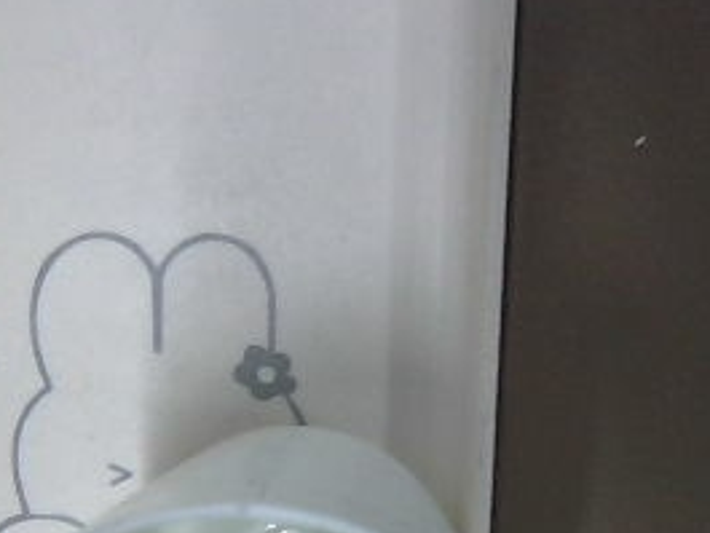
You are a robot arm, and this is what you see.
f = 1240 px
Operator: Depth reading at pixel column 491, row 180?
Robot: approx. 0.22 metres
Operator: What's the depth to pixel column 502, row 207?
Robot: approx. 0.22 metres
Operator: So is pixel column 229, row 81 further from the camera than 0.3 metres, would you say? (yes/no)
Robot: no
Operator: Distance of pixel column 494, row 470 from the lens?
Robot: approx. 0.22 metres
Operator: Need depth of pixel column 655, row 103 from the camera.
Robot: approx. 0.22 metres
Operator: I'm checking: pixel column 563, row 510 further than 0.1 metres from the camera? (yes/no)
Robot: yes
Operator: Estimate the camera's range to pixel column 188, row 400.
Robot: approx. 0.22 metres
